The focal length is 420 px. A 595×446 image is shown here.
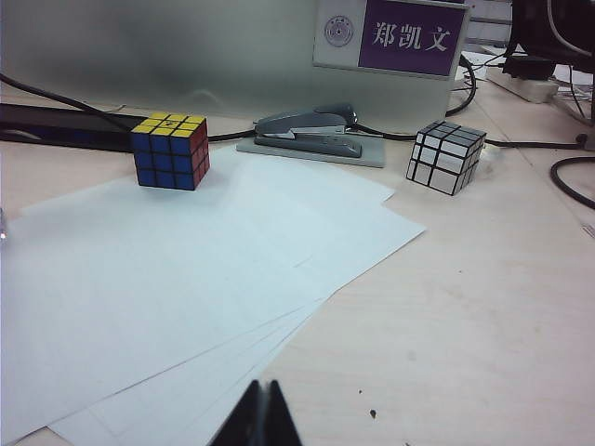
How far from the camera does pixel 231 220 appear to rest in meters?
0.388

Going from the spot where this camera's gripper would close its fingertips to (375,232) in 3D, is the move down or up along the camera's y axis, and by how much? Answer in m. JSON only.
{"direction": "up", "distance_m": 0.027}

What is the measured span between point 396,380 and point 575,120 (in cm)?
65.7

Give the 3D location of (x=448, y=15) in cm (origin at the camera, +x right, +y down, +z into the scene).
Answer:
(17.5, -24.7, 51.0)

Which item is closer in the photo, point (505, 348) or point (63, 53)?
point (505, 348)

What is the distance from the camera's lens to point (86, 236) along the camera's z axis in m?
0.354

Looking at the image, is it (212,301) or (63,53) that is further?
(63,53)

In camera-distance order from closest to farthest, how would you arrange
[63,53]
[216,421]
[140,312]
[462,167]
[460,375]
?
[216,421]
[460,375]
[140,312]
[462,167]
[63,53]

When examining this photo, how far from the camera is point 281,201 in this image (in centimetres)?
42.4

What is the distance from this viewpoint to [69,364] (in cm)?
25.0

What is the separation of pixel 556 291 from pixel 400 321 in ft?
0.457

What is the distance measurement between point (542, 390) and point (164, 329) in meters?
0.239

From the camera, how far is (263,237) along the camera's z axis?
0.370 metres

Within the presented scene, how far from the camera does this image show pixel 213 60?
58.0 centimetres

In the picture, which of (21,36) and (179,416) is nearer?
(179,416)

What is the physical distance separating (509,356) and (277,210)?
9.00 inches

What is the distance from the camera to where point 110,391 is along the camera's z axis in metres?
0.238

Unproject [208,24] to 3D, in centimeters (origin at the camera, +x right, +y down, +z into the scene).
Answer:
(-12.3, -25.7, 55.4)

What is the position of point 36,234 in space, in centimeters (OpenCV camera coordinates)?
(-22.0, 1.1, 35.2)

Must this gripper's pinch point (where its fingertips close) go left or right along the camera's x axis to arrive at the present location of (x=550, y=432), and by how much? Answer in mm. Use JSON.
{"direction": "right", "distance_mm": 147}

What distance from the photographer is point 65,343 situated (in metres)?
0.263

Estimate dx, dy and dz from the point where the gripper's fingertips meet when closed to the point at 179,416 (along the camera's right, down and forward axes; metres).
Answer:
(-0.057, 0.068, 0.133)

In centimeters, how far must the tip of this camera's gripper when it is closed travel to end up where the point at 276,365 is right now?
17.2

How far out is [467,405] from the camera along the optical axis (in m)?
0.247

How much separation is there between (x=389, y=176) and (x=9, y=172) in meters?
0.404

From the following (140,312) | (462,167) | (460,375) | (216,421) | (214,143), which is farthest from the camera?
(214,143)

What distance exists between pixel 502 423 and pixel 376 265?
5.66 inches
